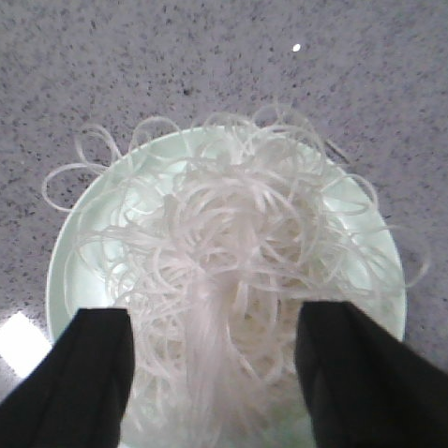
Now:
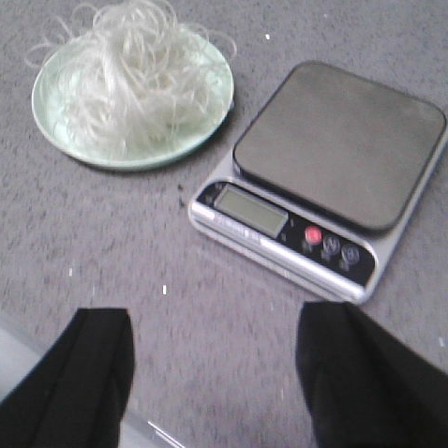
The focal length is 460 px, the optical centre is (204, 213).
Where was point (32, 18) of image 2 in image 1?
[67, 64]
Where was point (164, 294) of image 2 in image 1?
out of view
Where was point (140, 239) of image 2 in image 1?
out of view
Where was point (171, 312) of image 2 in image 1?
out of view
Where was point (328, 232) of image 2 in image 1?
out of view
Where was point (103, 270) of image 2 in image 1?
out of view
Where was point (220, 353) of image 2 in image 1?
out of view
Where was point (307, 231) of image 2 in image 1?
out of view
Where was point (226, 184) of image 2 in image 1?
out of view
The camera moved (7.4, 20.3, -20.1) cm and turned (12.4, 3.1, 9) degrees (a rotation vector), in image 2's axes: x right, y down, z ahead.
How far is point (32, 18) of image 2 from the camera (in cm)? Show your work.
Match in image 1: (67, 64)
Lens distortion: small
With the camera's turn undone = (67, 64) rotated by (-12.4, -3.1, -9) degrees = (32, 191)
Disparity in y = 191 − 18 = 173 px
Pixels from centre = 191 − 213 = -22 px
Depth = (focal length × move down − pixels from centre × move ahead) / disparity = (460 × 20.3 − (-22) × (-20.1)) / 173 = (9338 − 442.2) / 173 = 8895.8 / 173 = 51.4 cm
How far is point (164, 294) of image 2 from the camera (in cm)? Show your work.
Match in image 1: out of view, so can't triangulate
Depth ≈ 34.2 cm
